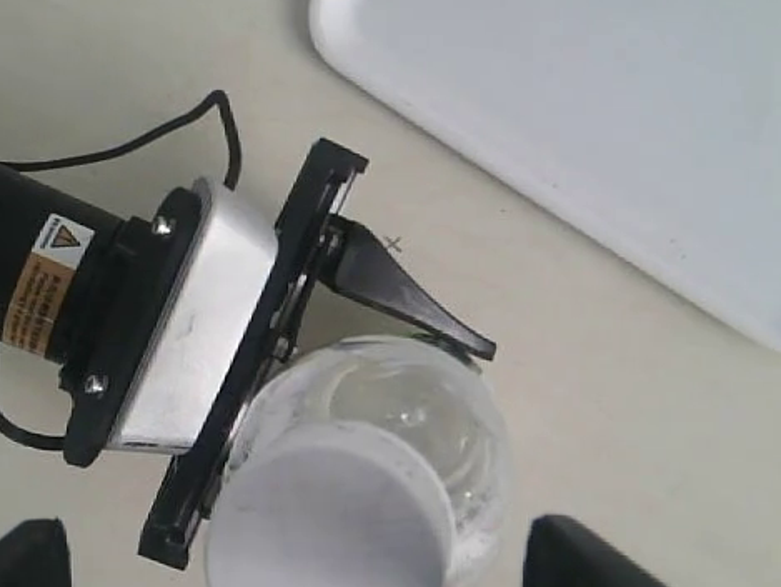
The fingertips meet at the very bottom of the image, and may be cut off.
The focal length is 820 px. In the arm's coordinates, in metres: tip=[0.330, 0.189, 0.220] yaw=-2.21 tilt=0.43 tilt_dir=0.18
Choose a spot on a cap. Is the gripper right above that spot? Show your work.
Cap: at (330, 562)
Spot straight below the gripper: (315, 566)
Error right in the image: about 0.002 m
Error up in the image: about 0.000 m
Image right, in the arm's axes = (cos(yaw), sin(yaw)) = (cos(-2.21), sin(-2.21)) = (-0.597, -0.803)
Image up, in the arm's axes = (-sin(yaw), cos(yaw)) = (0.803, -0.597)
Move = error right * image right + error up * image up = 0.002 * (-0.597, -0.803) + 0.000 * (0.803, -0.597) = (-0.001, -0.002) m
Goal = tip + move = (0.330, 0.189) + (-0.001, -0.002) = (0.329, 0.187) m
Length of the move = sqrt((-0.001)^2 + (-0.002)^2) = 0.002 m
Lined up (within 0.02 m)? 0.002 < 0.02, so yes
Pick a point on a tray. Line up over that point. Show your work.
Tray: at (626, 132)
Spot straight below the gripper: (315, 566)
Error right in the image: about 0.058 m
Error up in the image: about 0.110 m
Image right, in the arm's axes = (cos(yaw), sin(yaw)) = (cos(-2.21), sin(-2.21)) = (-0.597, -0.803)
Image up, in the arm's axes = (-sin(yaw), cos(yaw)) = (0.803, -0.597)
Move = error right * image right + error up * image up = 0.058 * (-0.597, -0.803) + 0.110 * (0.803, -0.597) = (0.054, -0.112) m
Goal = tip + move = (0.330, 0.189) + (0.054, -0.112) = (0.384, 0.077) m
Length of the move = sqrt(0.054^2 + (-0.112)^2) = 0.124 m
Already lined up (within 0.02 m)? 0.124 >= 0.02, so no
